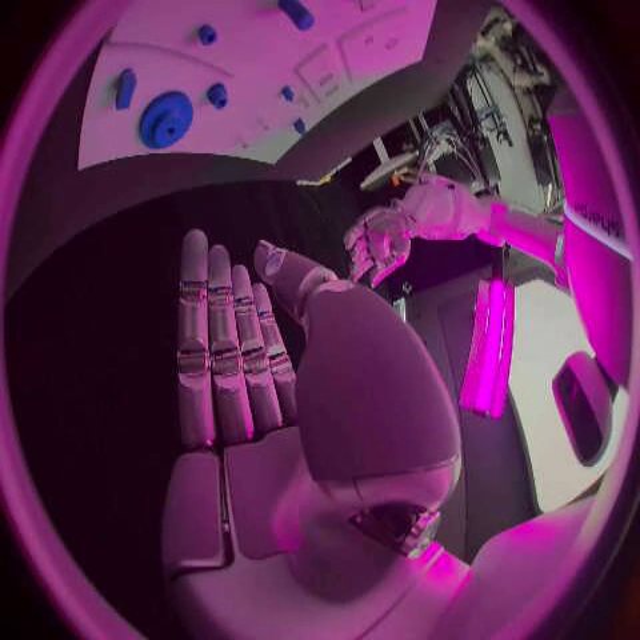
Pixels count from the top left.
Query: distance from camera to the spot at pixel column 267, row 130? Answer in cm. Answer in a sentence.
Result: The spot at pixel column 267, row 130 appears at a camera distance of 24.2 centimeters.
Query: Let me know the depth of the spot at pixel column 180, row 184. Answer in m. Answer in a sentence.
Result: The spot at pixel column 180, row 184 sits 0.225 meters from the camera.
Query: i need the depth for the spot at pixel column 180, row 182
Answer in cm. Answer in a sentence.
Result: Looking through the camera, the spot at pixel column 180, row 182 is about 22.0 centimeters away.
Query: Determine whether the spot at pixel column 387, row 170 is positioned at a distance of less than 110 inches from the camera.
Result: yes
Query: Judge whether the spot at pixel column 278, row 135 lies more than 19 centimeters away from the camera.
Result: yes
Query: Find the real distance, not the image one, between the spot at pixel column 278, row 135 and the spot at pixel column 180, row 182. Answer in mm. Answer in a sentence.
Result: Between the spot at pixel column 278, row 135 and the spot at pixel column 180, row 182, the distance is 194 millimeters.
